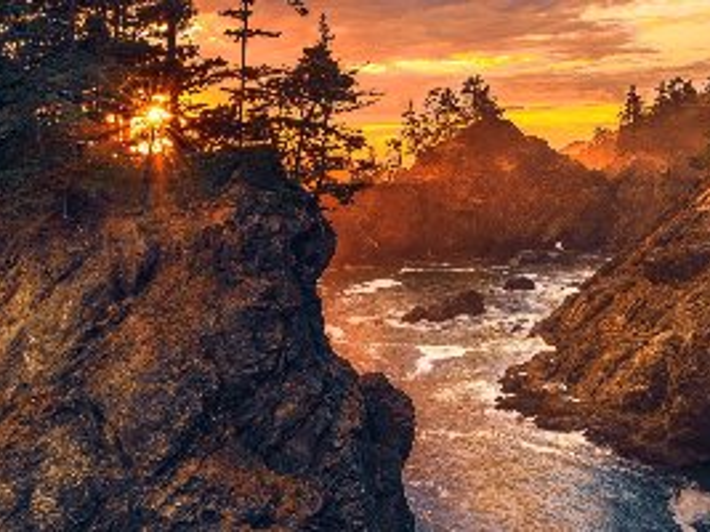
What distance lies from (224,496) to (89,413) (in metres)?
6.96

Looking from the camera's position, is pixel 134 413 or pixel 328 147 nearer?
pixel 134 413

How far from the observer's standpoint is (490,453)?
5922cm

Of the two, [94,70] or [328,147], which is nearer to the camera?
[94,70]

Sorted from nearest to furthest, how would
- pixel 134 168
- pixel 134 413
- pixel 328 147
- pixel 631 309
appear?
pixel 134 413 < pixel 134 168 < pixel 328 147 < pixel 631 309

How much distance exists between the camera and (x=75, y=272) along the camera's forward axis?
41.3m

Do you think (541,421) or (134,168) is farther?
(541,421)

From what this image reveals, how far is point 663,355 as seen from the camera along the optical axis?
2584 inches

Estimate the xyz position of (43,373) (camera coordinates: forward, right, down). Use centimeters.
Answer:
(3928, -1394, 483)

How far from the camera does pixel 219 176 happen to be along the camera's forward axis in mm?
44131

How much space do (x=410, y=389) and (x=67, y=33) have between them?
37854 mm

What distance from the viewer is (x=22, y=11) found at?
160 feet

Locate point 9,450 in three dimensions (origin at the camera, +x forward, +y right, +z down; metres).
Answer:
(37.55, -14.87, 7.97)

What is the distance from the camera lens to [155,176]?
44441 millimetres

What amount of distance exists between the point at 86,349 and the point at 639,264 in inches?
2095

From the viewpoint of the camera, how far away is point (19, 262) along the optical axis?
137 ft

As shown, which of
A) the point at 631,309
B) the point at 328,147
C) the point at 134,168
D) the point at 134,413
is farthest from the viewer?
the point at 631,309

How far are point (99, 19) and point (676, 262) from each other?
46751 mm

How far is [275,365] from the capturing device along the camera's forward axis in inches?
1600

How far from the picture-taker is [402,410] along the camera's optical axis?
54.0m

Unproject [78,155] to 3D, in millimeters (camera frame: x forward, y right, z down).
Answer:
(43714, -13733, -5489)

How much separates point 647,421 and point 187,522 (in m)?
36.3

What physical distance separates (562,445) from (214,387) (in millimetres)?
30348
